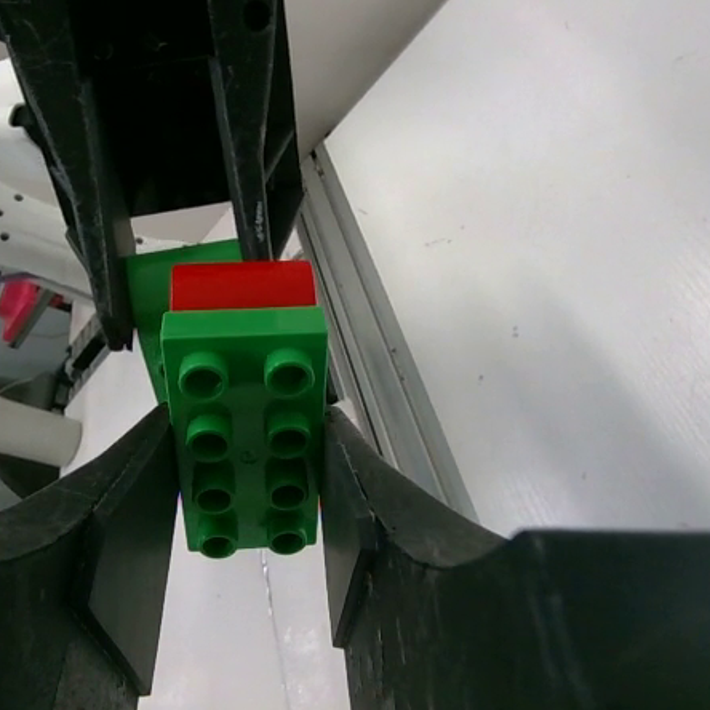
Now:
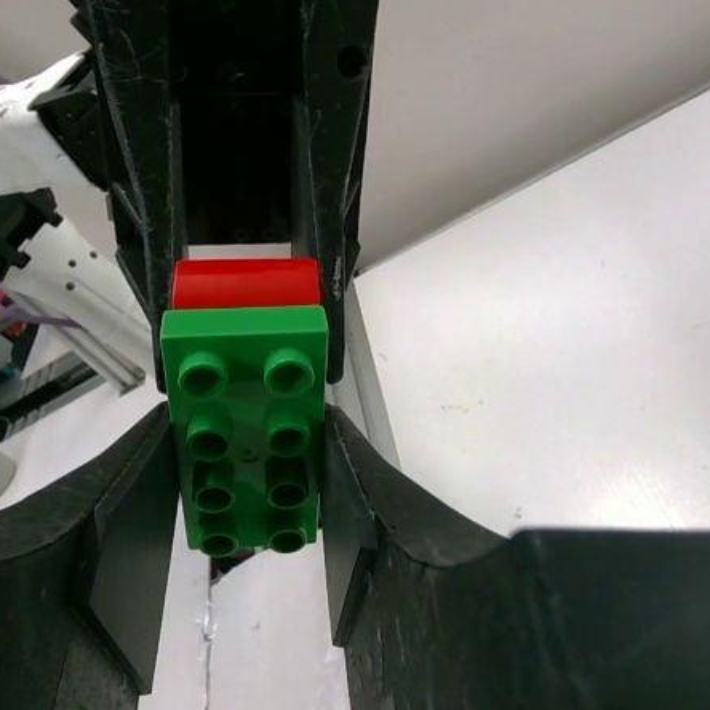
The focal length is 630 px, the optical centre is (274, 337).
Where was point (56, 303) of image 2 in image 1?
[1, 259]
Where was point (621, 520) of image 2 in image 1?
[620, 308]
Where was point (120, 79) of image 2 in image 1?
moved
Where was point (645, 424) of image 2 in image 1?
[633, 194]
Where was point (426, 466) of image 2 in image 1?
[420, 311]
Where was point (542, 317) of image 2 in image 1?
[511, 112]
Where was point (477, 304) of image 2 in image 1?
[444, 123]
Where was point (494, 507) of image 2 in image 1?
[492, 333]
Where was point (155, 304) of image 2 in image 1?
moved
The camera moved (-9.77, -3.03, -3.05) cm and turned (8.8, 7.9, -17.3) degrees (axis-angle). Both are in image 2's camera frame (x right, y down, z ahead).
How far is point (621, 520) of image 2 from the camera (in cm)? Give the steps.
Match in image 1: (620, 308)
Lens distortion: small
Corrected for the turn = (620, 308) rotated by (-8.8, -7.9, 17.3) degrees = (499, 490)
Disparity in x = 499 - 621 = -122 px
Pixels from centre = 499 - 274 = 225 px
Depth = (focal length * move right - pixels from centre * move ahead) / disparity = (630 * (-9.77) - 225 * (-3.05)) / (-122) = (-6155.1 - (-686.25)) / (-122) = -5468.85 / (-122) = 44.8 cm
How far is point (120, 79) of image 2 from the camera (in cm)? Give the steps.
Match in image 1: it moved, so can't triangulate
Estimated depth: about 15.5 cm
